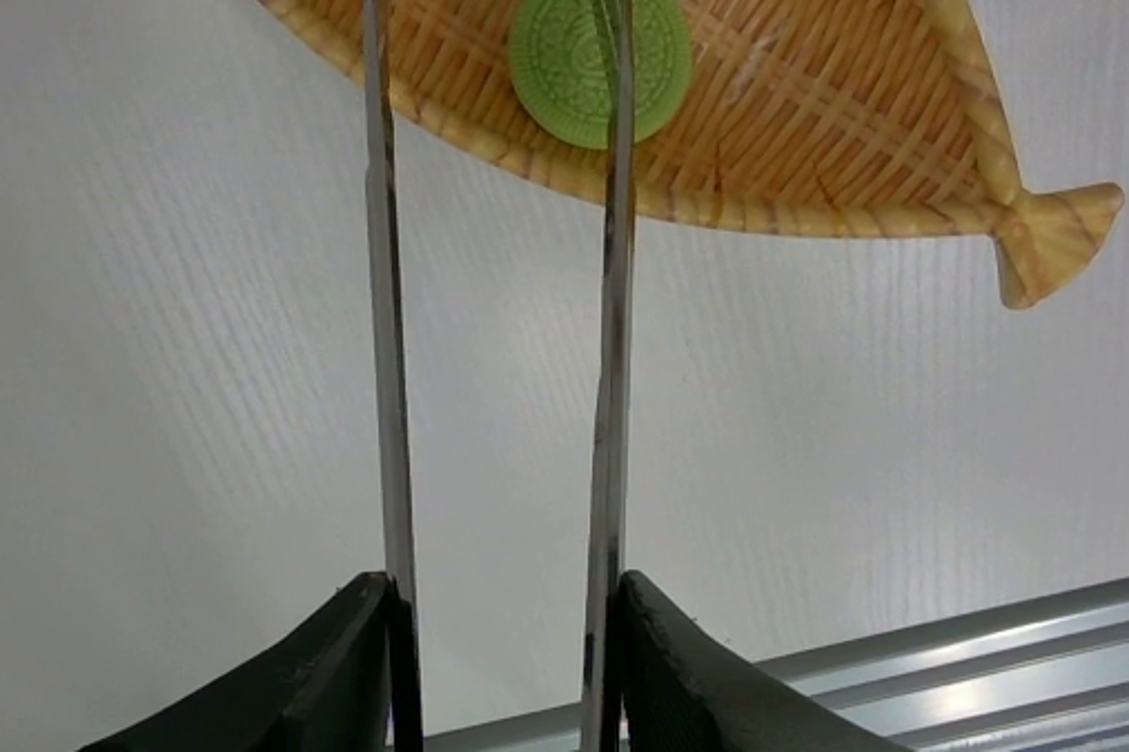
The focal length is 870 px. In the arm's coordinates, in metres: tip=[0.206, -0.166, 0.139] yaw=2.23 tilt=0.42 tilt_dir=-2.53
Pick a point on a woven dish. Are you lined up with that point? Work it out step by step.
Woven dish: at (842, 112)
Where the gripper would land: (496, 360)
Offset right in the picture ≈ 0.087 m
Offset up in the picture ≈ 0.071 m
Picture right, in the arm's axes = (cos(yaw), sin(yaw)) = (cos(2.23), sin(2.23)) = (-0.612, 0.790)
Picture up, in the arm's axes = (-sin(yaw), cos(yaw)) = (-0.790, -0.612)
Move = offset right × picture right + offset up × picture up = 0.087 × (-0.612, 0.790) + 0.071 × (-0.790, -0.612) = (-0.109, 0.025) m
Goal = tip + move = (0.206, -0.166) + (-0.109, 0.025) = (0.097, -0.141) m
Distance to move = √((-0.109)² + 0.025²) = 0.112 m
Lined up (within 0.02 m)? 0.112 ≥ 0.02, so no
